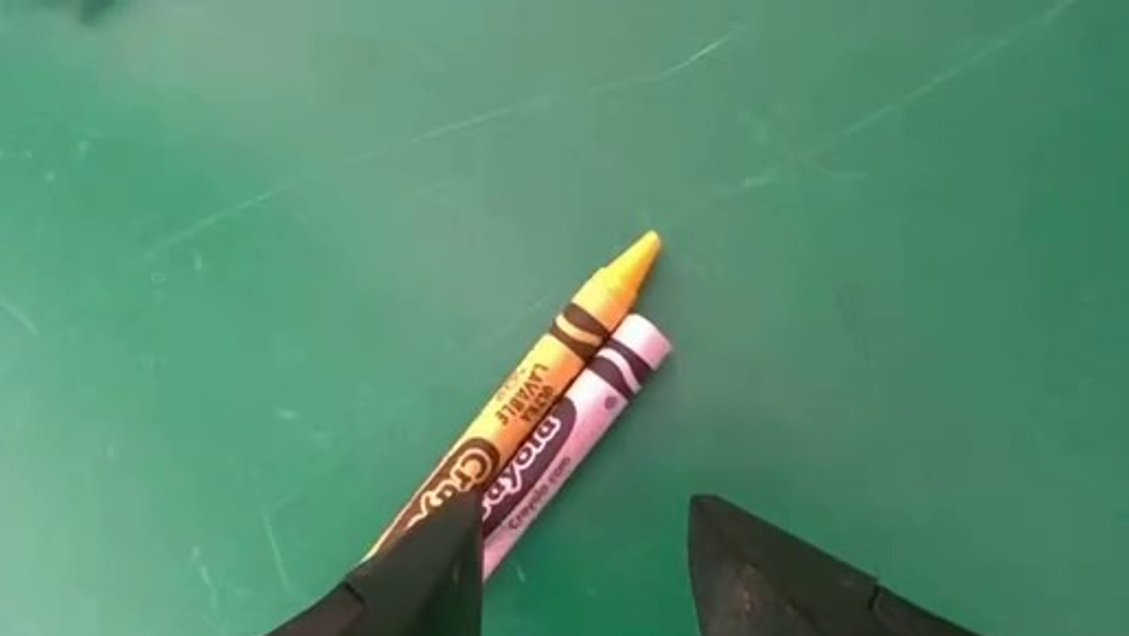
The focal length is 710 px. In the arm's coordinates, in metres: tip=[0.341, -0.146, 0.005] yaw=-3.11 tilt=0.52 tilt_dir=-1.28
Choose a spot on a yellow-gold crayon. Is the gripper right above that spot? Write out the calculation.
Yellow-gold crayon: pixel (540, 395)
Spot straight below the gripper: (592, 524)
Offset right in the image ~ -0.007 m
Offset up in the image ~ 0.020 m
Image right, in the arm's axes = (cos(yaw), sin(yaw)) = (cos(-3.11), sin(-3.11)) = (-1.000, -0.032)
Image up, in the arm's axes = (-sin(yaw), cos(yaw)) = (0.032, -1.000)
Move = offset right * image right + offset up * image up = -0.007 * (-1.000, -0.032) + 0.020 * (0.032, -1.000) = (0.008, -0.020) m
New position = tip + move = (0.341, -0.146) + (0.008, -0.020) = (0.349, -0.166) m
Distance to move = sqrt(0.008**2 + (-0.020)**2) = 0.022 m
Lined up (within 0.02 m)? 0.022 >= 0.02, so no
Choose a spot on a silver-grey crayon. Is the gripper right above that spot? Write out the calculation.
Silver-grey crayon: pixel (571, 439)
Spot straight below the gripper: (592, 524)
Offset right in the image ~ -0.003 m
Offset up in the image ~ 0.013 m
Image right, in the arm's axes = (cos(yaw), sin(yaw)) = (cos(-3.11), sin(-3.11)) = (-1.000, -0.032)
Image up, in the arm's axes = (-sin(yaw), cos(yaw)) = (0.032, -1.000)
Move = offset right * image right + offset up * image up = -0.003 * (-1.000, -0.032) + 0.013 * (0.032, -1.000) = (0.003, -0.013) m
New position = tip + move = (0.341, -0.146) + (0.003, -0.013) = (0.344, -0.159) m
Distance to move = sqrt(0.003**2 + (-0.013)**2) = 0.013 m
Lined up (within 0.02 m)? 0.013 < 0.02, so yes
